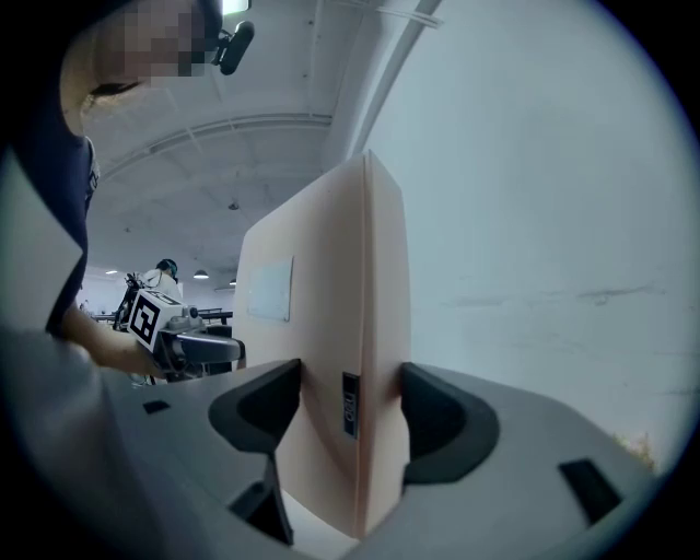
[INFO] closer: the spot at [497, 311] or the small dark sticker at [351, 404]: The small dark sticker at [351, 404].
